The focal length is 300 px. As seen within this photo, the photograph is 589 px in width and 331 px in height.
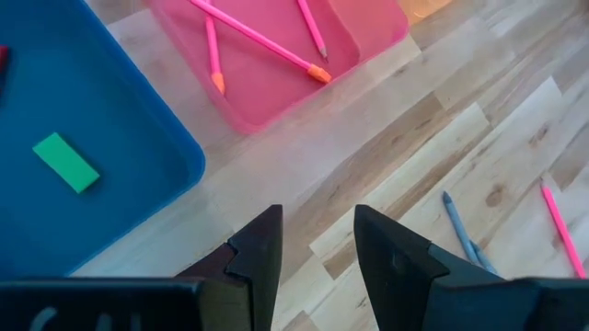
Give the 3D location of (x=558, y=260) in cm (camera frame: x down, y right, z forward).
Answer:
(11.9, 33.5, 37.8)

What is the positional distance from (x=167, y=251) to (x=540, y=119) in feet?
1.584

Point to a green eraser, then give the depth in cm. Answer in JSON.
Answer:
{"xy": [64, 163], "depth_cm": 23.1}

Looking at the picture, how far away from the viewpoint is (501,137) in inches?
14.72

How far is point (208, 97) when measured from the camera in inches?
10.82

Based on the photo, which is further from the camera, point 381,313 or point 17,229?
point 17,229

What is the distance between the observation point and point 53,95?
0.238 metres

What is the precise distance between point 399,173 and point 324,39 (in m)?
0.164

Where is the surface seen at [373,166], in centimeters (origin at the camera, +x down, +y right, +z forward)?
(-0.1, 8.1, 31.6)

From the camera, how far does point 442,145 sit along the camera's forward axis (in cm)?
34.6

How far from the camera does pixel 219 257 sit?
65 millimetres

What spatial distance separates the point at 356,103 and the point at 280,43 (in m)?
0.100

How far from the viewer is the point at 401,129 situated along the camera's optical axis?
0.332 meters

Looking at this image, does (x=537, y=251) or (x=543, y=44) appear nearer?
(x=537, y=251)

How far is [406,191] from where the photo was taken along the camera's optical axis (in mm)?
325

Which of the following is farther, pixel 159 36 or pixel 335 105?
pixel 335 105

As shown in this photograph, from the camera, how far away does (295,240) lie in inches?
11.16

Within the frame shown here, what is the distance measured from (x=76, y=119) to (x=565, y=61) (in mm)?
607
